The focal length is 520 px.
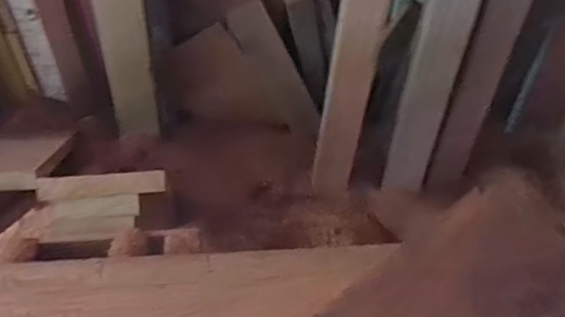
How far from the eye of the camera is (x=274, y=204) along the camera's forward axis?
1.480 m

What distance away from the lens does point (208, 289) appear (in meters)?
0.663

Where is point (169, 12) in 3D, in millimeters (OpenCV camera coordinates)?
(-280, -362, 1284)

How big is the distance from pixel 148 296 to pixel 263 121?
2.873ft

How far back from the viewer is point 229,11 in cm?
131.8

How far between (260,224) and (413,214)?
45.2cm

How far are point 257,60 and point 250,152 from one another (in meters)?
0.259

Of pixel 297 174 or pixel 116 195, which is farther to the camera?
pixel 297 174

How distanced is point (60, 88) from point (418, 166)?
3.403ft

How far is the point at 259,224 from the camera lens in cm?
147.1

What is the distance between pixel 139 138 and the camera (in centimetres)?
135.5

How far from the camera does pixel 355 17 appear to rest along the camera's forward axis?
118.0 centimetres

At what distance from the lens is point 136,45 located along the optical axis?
1201 mm

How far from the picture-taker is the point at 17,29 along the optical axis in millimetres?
1300

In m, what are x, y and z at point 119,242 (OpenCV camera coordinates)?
(-0.230, 0.118, 0.716)

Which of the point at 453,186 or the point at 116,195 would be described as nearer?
the point at 116,195

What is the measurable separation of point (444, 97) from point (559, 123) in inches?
22.06

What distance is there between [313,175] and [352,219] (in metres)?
0.163

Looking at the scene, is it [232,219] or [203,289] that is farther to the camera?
[232,219]

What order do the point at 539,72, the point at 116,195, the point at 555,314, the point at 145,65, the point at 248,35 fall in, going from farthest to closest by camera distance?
the point at 539,72 → the point at 248,35 → the point at 145,65 → the point at 116,195 → the point at 555,314

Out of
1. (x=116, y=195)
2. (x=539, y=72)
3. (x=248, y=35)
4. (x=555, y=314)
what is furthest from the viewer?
(x=539, y=72)

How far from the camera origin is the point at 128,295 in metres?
0.655

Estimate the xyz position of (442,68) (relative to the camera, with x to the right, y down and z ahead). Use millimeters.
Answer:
(378, -211, 1242)
